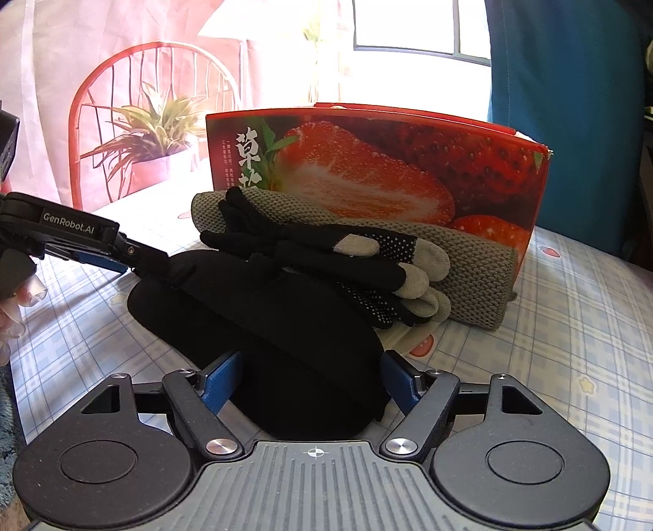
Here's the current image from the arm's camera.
<question>what is the distance from camera to pixel (375, 426) minus the distance to pixel (375, 507)
No need to be exact.</question>
<answer>3 in</answer>
<question>What's the distance from my viewpoint to the red strawberry box located at (388, 172)? No need to be exact.</question>
<answer>8 in</answer>
<question>Does the camera see pixel (174, 292) at a greater distance than the rolled grey knit cloth located at (469, 261)? Return a boolean.</question>
<answer>true</answer>
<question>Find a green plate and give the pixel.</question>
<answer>green plate not visible</answer>
